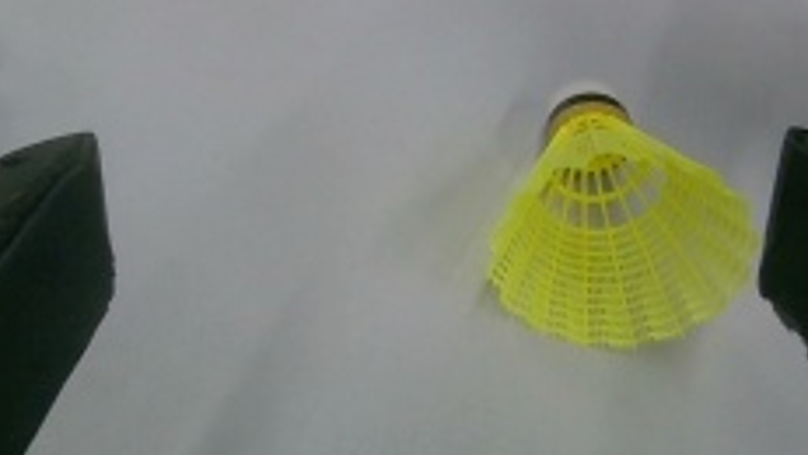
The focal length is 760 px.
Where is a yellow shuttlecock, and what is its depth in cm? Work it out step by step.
Position in the image: (624, 239)
Edge pixels: (528, 180), (712, 315)
Apparent size = √((712 − 528)² + (315 − 180)²) = 228 px
True size ≈ 6.1 cm
Depth = focal length × true size / apparent size = 760 × 6.1 / 228 = 20.3 cm
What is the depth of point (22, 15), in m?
0.230
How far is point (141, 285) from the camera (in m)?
0.187
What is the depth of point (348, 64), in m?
0.254
